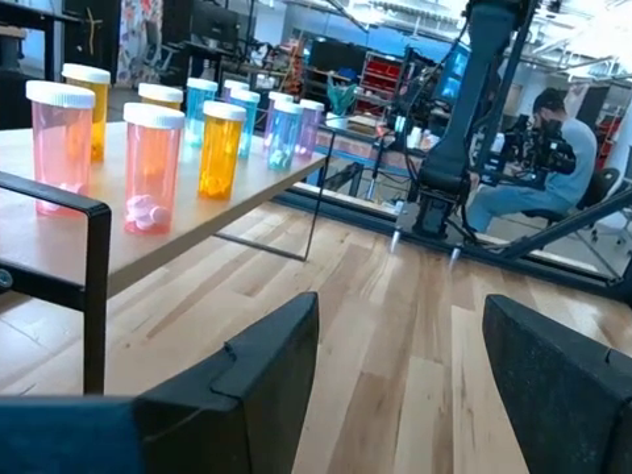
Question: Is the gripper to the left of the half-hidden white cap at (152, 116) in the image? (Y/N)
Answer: N.

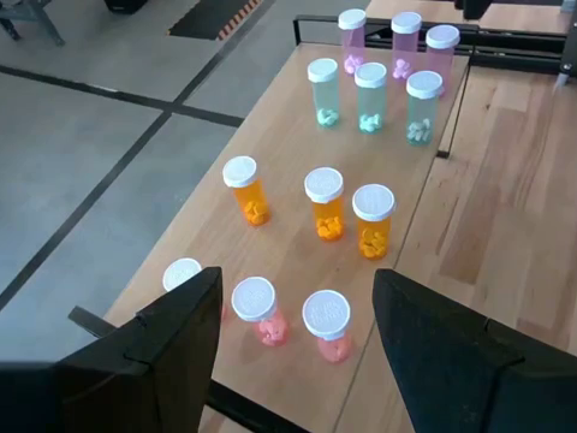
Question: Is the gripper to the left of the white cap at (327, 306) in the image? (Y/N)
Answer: Y.

